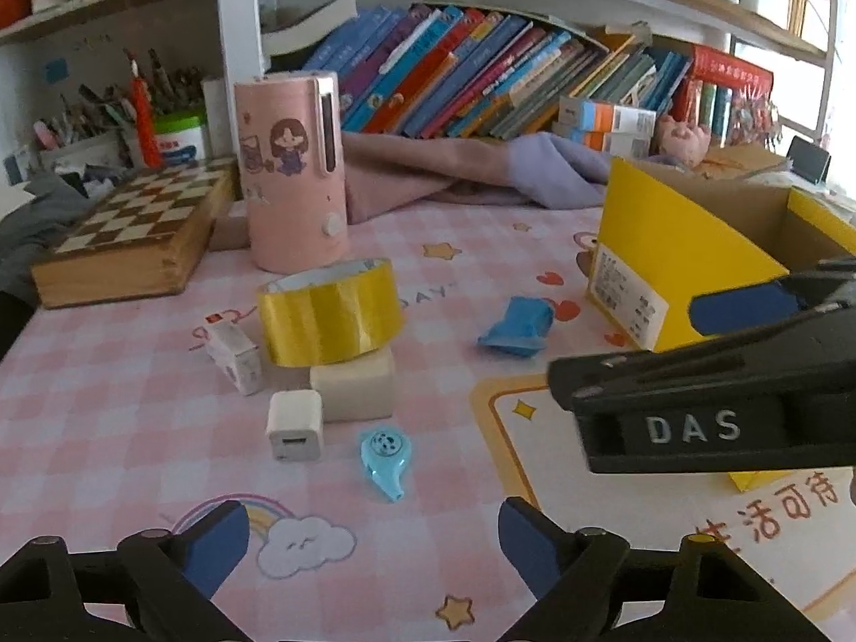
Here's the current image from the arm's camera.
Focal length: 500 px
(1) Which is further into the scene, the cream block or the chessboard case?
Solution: The farther one is the chessboard case.
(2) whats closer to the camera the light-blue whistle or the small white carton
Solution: It's the light-blue whistle.
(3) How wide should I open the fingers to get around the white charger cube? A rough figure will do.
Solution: Maybe 1 inch.
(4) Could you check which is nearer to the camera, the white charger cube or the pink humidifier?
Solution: The closer one is the white charger cube.
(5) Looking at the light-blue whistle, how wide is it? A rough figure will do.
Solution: Close to 1 inch.
